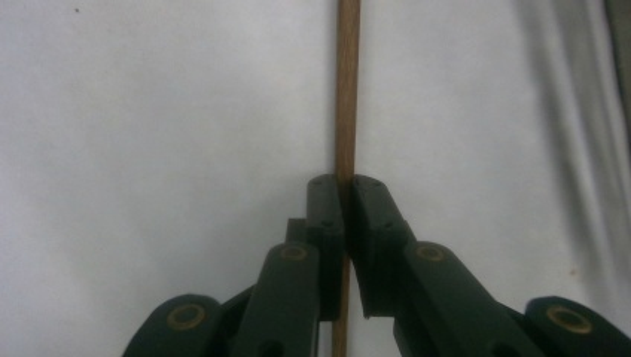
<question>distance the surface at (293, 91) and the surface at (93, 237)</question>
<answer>85 mm</answer>
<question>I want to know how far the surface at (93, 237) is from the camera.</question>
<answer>110 mm</answer>
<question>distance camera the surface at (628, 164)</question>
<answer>113 mm</answer>
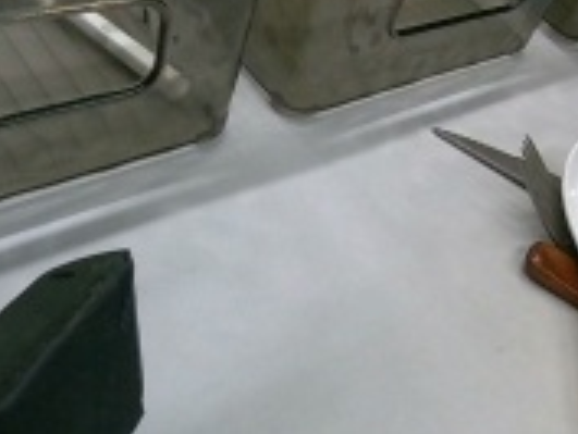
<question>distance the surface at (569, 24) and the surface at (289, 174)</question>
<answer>192 mm</answer>
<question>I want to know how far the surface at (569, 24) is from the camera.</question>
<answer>347 mm</answer>
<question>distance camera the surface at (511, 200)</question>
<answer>265 mm</answer>
